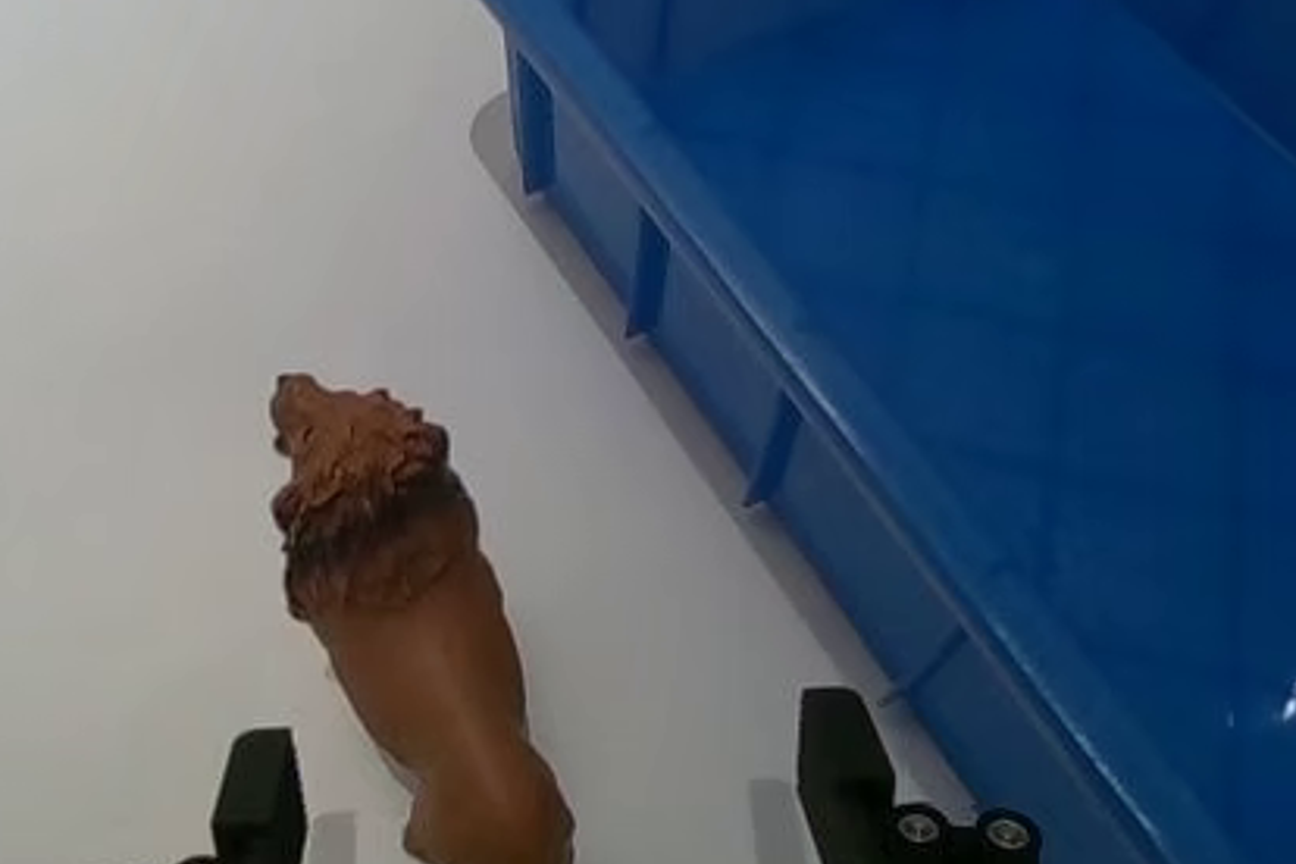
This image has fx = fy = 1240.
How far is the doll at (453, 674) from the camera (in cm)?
19.1
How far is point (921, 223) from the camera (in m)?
0.280
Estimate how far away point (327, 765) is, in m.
0.225
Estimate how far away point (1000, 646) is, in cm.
16.2
